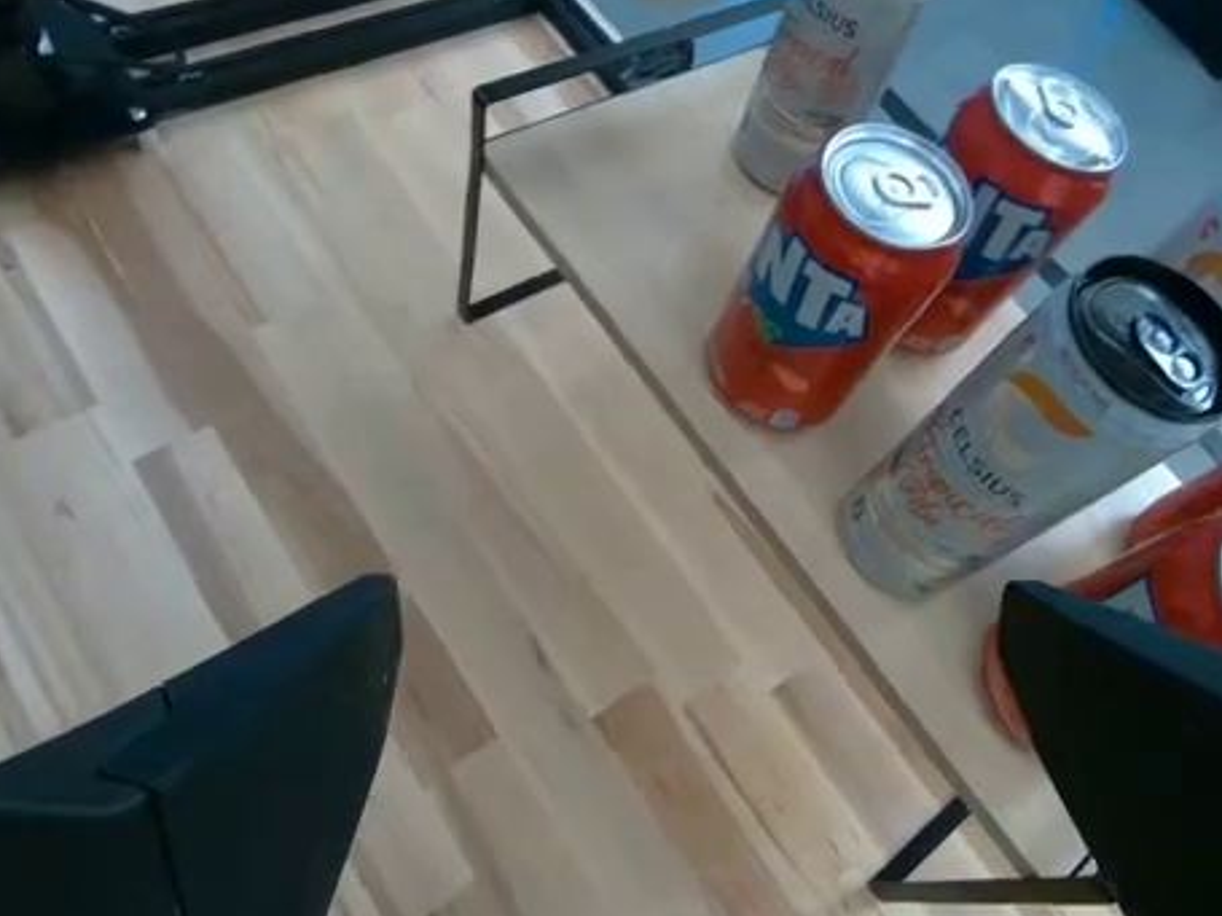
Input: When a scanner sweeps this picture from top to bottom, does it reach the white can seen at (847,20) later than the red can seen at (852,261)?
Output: no
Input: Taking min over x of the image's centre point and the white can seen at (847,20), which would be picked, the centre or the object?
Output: the centre
